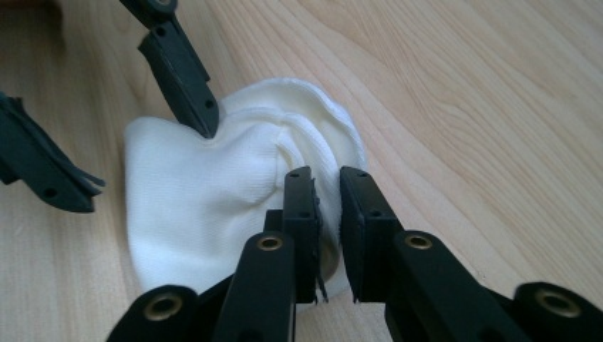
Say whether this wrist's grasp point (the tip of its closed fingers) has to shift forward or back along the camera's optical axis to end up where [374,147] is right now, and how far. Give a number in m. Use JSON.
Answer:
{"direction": "forward", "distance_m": 0.041}

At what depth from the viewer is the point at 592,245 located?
0.478ft

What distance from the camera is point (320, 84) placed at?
0.168m

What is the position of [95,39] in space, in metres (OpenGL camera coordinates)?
(-0.107, 0.069, -0.160)

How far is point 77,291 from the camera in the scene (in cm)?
10.6

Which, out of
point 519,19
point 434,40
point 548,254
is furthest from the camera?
point 519,19

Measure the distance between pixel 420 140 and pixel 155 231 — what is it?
13.1 centimetres

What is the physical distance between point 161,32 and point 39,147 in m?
0.052

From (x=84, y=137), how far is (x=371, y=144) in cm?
13.1

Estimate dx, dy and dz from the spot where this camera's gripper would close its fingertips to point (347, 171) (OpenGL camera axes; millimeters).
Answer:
(5, 6, 21)

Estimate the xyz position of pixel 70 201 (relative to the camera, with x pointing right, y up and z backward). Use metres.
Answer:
(-0.069, -0.009, -0.092)

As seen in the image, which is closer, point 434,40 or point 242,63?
point 242,63

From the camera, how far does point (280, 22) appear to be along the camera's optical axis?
18.7cm

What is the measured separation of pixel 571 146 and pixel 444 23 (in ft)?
0.359

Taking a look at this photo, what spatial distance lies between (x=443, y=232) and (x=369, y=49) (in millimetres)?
115

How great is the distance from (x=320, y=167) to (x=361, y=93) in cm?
9.1

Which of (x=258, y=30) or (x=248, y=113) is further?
(x=258, y=30)

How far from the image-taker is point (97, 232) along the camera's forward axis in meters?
0.116

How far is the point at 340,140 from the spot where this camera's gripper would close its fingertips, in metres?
0.022

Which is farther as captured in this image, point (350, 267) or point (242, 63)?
point (242, 63)

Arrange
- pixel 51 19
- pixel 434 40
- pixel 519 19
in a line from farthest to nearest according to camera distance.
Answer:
pixel 519 19 > pixel 434 40 > pixel 51 19

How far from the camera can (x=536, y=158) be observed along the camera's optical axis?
0.544 feet

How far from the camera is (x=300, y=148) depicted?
0.311 feet

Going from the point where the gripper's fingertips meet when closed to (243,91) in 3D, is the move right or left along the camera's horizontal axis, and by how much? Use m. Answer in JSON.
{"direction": "left", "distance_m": 0.028}

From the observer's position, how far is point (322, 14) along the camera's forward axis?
0.196 meters

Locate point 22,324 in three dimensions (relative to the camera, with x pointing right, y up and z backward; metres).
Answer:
(-0.090, -0.050, -0.100)

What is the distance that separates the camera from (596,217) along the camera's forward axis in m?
0.154
